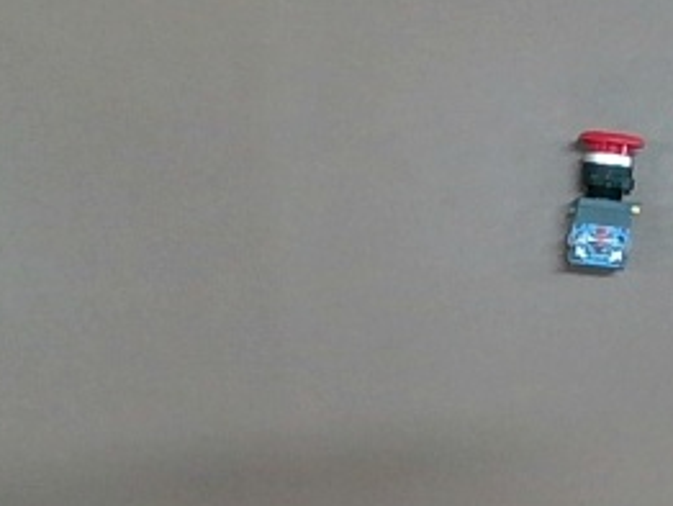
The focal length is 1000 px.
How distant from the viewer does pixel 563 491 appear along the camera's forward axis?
1.927 feet

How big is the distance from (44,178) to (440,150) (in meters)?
0.24

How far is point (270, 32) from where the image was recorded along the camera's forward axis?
2.052 ft

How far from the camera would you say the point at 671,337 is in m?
0.58

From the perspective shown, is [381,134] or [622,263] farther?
[381,134]

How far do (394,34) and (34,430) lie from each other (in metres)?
0.33

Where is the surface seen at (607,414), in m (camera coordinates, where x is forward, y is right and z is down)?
(0.584, 0.164, 0.097)

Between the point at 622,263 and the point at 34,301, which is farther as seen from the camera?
the point at 34,301

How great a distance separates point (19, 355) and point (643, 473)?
0.39m

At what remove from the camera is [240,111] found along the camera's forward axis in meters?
0.63

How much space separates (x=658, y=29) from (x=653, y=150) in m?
0.07

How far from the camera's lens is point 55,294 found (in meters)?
0.64

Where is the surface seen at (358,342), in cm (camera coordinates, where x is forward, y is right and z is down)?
(61.1, 1.4, 5.5)

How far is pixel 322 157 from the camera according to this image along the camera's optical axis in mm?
618

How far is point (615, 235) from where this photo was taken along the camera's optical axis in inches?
22.05

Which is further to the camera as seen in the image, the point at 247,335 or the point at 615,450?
the point at 247,335

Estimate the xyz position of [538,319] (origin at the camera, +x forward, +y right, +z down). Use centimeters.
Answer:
(59.3, 12.2, 4.0)

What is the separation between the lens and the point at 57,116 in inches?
25.44

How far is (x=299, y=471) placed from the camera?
61.5 cm

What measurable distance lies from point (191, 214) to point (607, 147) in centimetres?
25.2

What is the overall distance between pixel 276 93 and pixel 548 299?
0.20 meters
